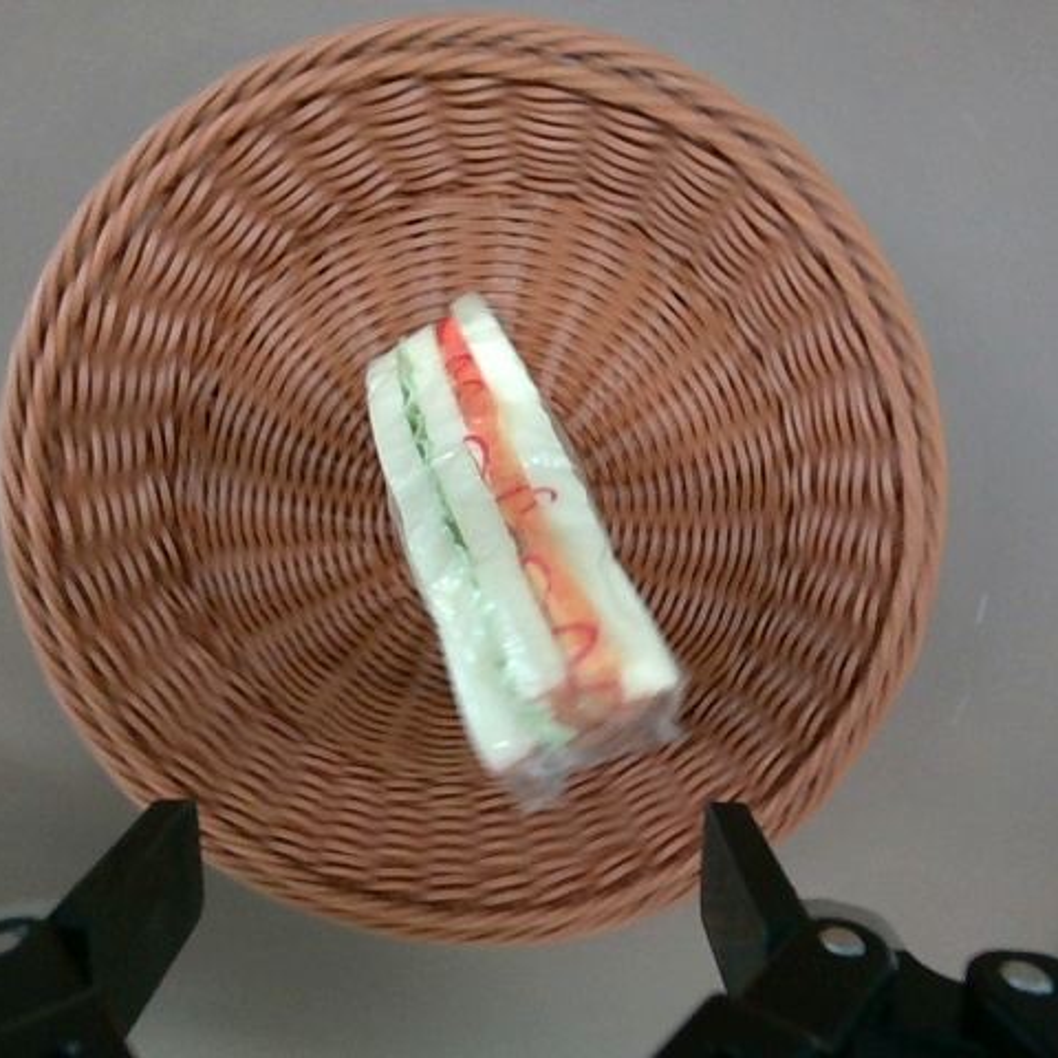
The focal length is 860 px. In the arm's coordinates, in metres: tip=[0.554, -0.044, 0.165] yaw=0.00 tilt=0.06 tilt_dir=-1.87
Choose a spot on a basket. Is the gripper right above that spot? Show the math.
Basket: at (704, 309)
Spot straight below the gripper: (470, 735)
Gap right in the picture ≈ 0.073 m
Gap up in the picture ≈ 0.098 m
Picture right, in the arm's axes = (cos(yaw), sin(yaw)) = (cos(0.00), sin(0.00)) = (1.000, 0.000)
Picture up, in the arm's axes = (-sin(yaw), cos(yaw)) = (0.000, 1.000)
Move = gap right * picture right + gap up * picture up = 0.073 * (1.000, 0.000) + 0.098 * (0.000, 1.000) = (0.073, 0.098) m
Goal = tip + move = (0.554, -0.044) + (0.073, 0.098) = (0.627, 0.054) m
Length of the move = sqrt(0.073^2 + 0.098^2) = 0.122 m
Lined up (within 0.02 m)? 0.122 >= 0.02, so no
